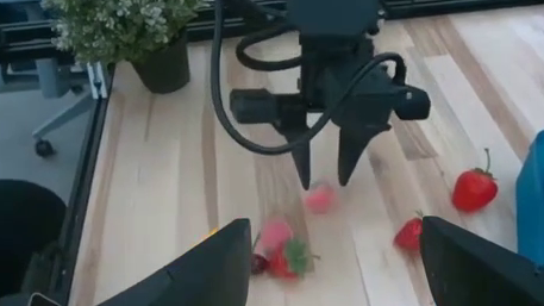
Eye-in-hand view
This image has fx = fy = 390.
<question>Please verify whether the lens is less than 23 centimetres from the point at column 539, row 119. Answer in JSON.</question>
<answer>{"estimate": false}</answer>
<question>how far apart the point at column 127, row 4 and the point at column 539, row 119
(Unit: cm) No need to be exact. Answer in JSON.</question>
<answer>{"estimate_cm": 50}</answer>
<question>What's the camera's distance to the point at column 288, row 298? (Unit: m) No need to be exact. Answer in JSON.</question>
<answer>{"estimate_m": 0.35}</answer>
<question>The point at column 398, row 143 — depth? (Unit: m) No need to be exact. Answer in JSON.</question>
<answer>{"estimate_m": 0.46}</answer>
